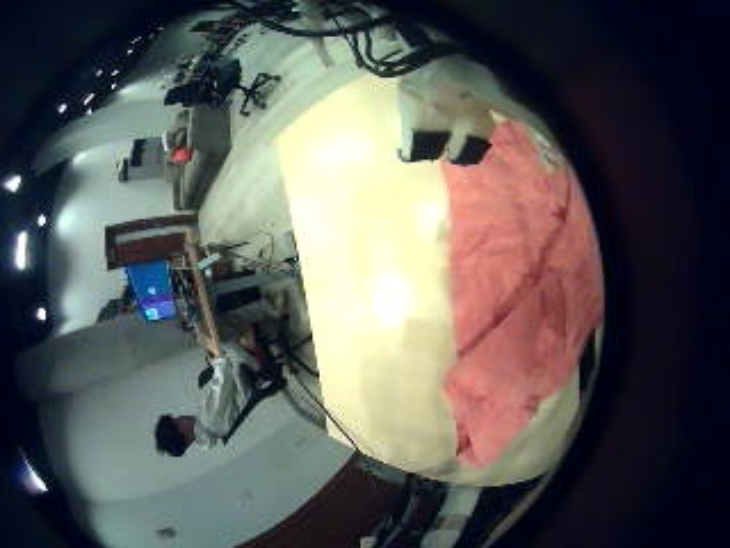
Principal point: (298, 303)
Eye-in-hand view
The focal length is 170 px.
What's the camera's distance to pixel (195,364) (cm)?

Roughly 188 centimetres

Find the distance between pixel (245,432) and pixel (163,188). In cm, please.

Roughly 489 centimetres

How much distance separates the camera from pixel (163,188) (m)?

Roughly 2.70 metres

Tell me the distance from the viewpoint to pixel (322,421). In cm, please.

Roughly 167 centimetres

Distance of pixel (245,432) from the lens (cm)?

Roughly 160 centimetres

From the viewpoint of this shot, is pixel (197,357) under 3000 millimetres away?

Yes

